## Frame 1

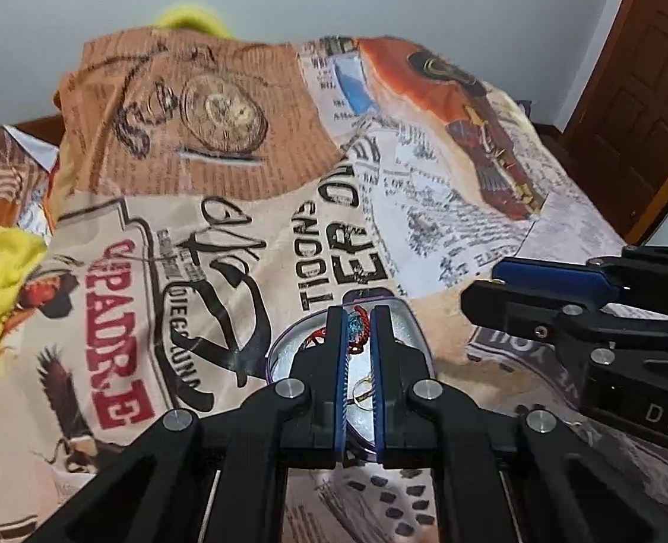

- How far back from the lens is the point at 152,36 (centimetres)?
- 41.1 cm
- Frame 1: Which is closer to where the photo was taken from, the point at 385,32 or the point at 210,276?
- the point at 210,276
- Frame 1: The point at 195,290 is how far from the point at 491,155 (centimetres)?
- 43.7 cm
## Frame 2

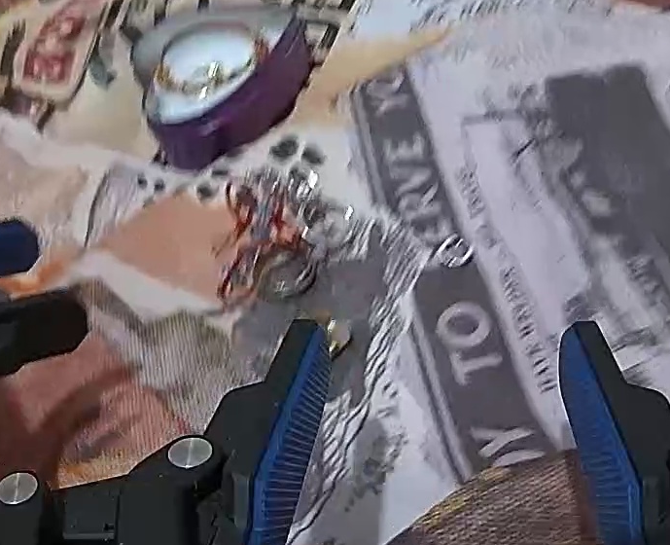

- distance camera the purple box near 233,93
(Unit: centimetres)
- 27.0 cm
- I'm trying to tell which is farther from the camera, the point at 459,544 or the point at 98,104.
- the point at 98,104
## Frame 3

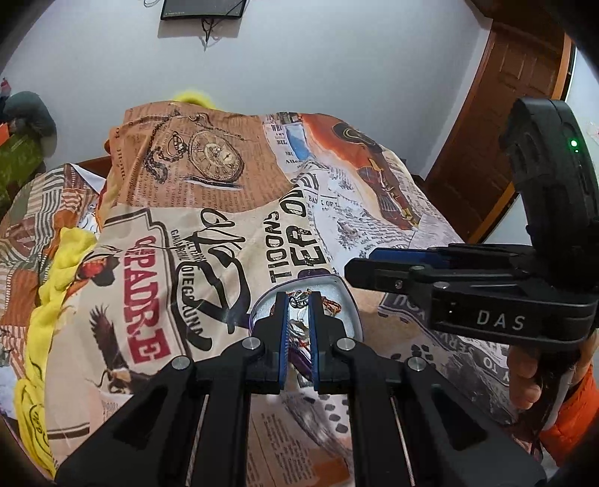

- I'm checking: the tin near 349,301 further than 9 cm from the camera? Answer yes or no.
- yes
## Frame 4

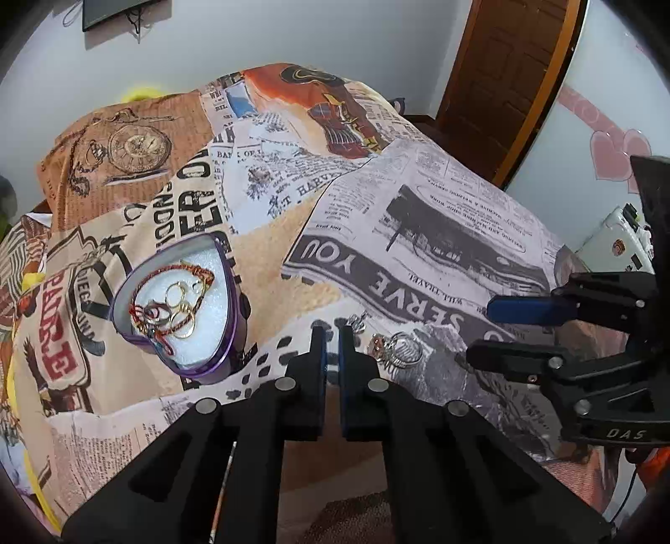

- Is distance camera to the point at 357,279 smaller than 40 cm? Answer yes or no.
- yes
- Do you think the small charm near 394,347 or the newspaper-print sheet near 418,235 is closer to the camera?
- the small charm
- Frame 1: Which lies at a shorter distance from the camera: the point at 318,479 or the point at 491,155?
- the point at 318,479
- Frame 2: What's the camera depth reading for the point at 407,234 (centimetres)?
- 20.6 cm
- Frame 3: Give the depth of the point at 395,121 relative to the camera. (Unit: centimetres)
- 148.5 cm
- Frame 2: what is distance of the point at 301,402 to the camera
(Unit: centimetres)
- 10.3 cm
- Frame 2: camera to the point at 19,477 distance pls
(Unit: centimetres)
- 7.8 cm
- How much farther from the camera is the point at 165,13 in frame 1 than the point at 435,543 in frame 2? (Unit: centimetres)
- 75.7 cm
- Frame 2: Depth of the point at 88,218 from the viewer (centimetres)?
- 28.6 cm
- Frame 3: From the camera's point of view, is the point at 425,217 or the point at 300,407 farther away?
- the point at 425,217
